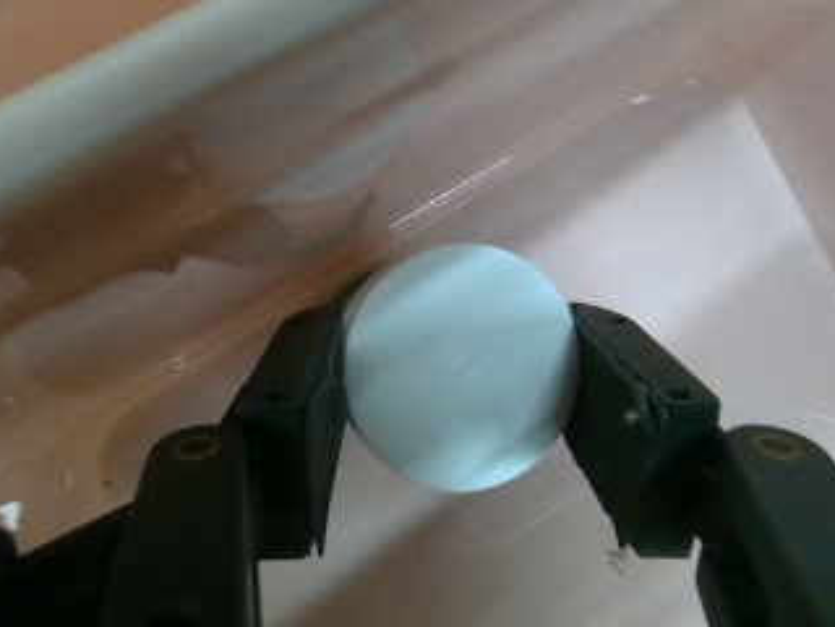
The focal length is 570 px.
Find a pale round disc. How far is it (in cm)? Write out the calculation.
Pixel: (460, 364)
Endpoints: (461, 244), (461, 492)
Apparent size = 492 − 244 = 248 px
Physical size ≈ 4.0 cm
Depth = focal length × physical size / apparent size = 570 × 4.0 / 248 = 9.2 cm
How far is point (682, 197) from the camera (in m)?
0.161
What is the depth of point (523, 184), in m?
0.152
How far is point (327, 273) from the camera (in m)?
0.145
